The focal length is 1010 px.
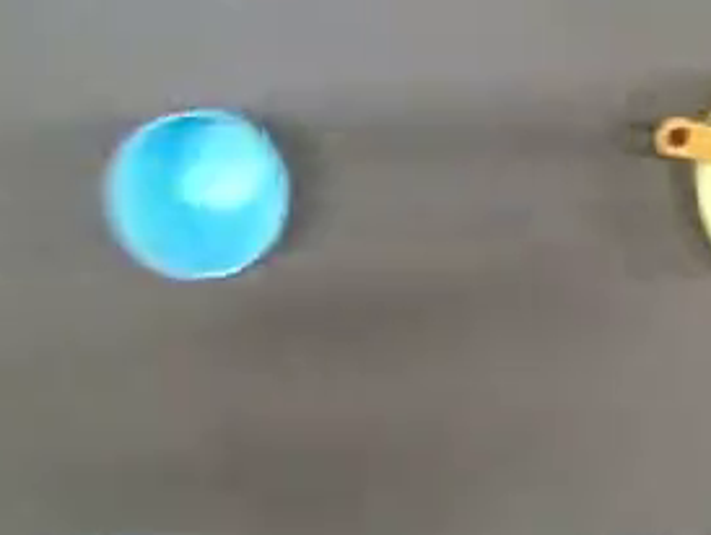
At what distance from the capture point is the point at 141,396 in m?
0.574

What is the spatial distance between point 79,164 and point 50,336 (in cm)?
9.7

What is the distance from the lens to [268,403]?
1.895ft

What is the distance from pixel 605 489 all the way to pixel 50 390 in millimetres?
327

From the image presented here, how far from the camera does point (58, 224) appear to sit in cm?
54.2

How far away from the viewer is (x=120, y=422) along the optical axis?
22.77 inches

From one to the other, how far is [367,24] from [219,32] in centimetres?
7.5

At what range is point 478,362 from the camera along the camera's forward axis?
1.882 feet

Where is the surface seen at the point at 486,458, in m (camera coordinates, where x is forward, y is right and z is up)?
(0.593, 0.079, -0.113)

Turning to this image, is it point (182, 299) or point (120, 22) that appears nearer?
point (120, 22)

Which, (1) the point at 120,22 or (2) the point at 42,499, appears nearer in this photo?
(1) the point at 120,22

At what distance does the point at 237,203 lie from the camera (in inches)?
20.92

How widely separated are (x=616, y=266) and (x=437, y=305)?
0.104 m

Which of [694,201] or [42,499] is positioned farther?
[42,499]

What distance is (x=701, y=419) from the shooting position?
1.933 feet

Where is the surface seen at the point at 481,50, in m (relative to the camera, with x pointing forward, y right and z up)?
(0.520, 0.066, 0.113)

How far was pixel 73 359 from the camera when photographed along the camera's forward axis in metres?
0.566

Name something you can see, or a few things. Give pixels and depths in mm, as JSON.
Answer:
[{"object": "blue IKEA cup", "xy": [195, 190], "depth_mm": 532}]
